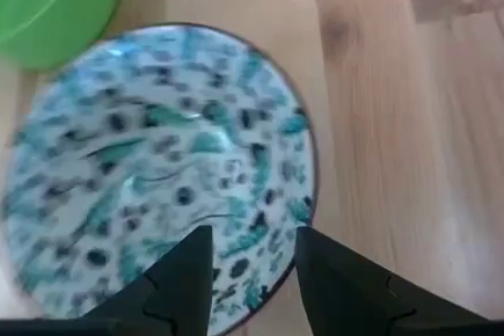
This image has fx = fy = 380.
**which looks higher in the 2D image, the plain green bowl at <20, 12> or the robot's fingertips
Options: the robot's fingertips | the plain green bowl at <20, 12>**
the plain green bowl at <20, 12>

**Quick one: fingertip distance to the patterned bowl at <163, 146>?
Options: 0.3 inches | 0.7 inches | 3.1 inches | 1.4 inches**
3.1 inches

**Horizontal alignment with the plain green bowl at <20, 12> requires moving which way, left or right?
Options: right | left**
left

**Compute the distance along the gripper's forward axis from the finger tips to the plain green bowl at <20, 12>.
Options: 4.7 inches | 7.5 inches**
7.5 inches

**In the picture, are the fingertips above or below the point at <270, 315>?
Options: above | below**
above

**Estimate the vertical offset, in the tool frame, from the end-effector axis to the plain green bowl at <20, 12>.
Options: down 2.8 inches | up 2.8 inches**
up 2.8 inches

